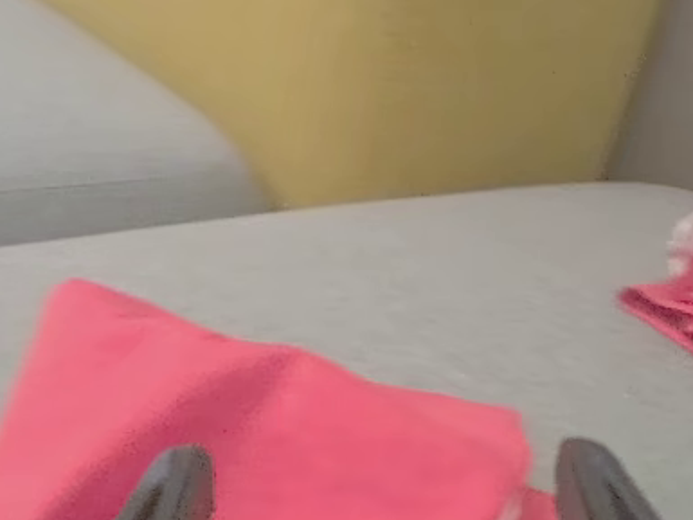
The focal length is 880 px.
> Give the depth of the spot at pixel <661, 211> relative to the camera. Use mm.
619 mm.
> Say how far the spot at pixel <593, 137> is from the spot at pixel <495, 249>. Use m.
0.353 m.
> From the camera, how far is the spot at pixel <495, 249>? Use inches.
18.5 in.
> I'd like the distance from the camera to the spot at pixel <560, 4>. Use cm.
67.6 cm.
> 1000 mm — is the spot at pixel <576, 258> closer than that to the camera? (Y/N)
Y.
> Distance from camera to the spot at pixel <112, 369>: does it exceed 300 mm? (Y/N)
N.
